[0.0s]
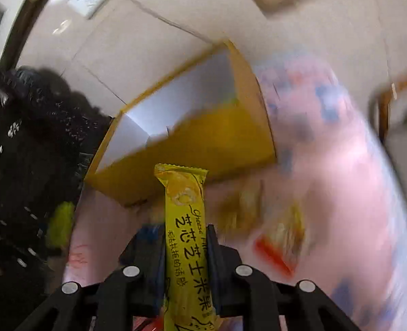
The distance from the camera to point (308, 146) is 26.0 centimetres.
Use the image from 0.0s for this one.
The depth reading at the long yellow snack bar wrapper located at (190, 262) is 9.1 centimetres.
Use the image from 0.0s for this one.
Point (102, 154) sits 41.4 centimetres from the camera.
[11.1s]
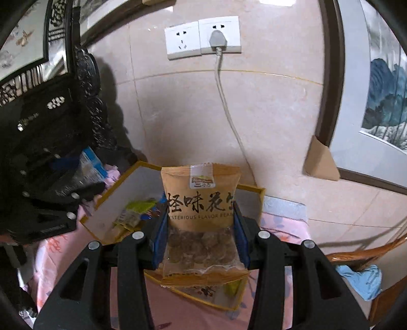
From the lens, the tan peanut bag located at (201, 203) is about 10.0 centimetres away.
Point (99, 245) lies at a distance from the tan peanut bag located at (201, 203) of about 6.8 centimetres.
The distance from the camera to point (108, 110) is 49.2 centimetres.
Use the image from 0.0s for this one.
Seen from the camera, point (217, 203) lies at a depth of 30.3 centimetres.
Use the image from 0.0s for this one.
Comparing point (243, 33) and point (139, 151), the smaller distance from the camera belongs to point (139, 151).
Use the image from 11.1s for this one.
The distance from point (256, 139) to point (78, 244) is 56.5 centimetres.
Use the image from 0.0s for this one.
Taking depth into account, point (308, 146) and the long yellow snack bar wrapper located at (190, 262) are 23.7 centimetres apart.
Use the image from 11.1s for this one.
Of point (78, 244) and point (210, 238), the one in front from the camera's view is point (210, 238).
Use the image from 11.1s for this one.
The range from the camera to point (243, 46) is 23.4 centimetres.
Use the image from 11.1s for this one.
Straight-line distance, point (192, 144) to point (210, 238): 35.0 centimetres.
